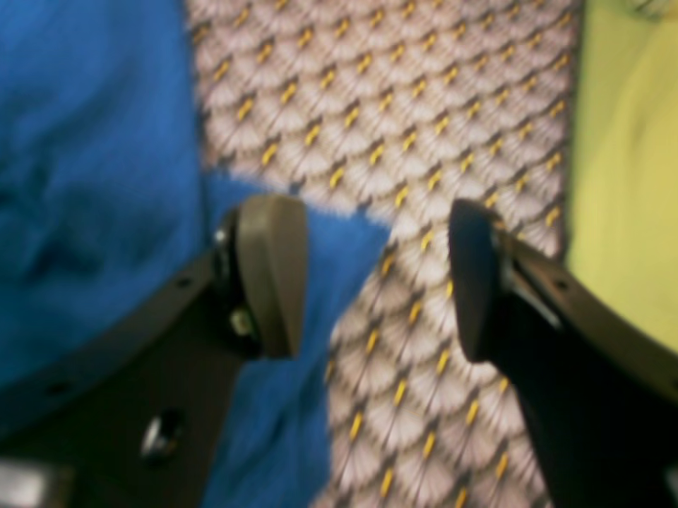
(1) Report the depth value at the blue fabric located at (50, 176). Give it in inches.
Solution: approx. 7.8 in
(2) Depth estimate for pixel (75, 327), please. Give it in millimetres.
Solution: approx. 178 mm
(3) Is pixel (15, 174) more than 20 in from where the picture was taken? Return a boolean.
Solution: false
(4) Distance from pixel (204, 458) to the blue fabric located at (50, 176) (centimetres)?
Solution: approx. 17.7 cm
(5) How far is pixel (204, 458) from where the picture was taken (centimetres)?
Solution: approx. 8.2 cm
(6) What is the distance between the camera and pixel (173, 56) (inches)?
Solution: approx. 8.8 in
